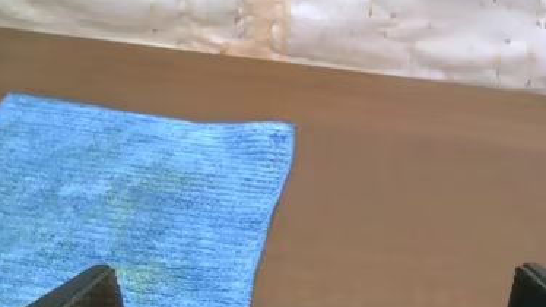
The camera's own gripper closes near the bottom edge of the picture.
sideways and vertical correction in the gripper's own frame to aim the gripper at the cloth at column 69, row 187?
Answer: left 7.8 inches / down 5.5 inches
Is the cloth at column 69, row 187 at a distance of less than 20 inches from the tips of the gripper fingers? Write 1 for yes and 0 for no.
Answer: 1
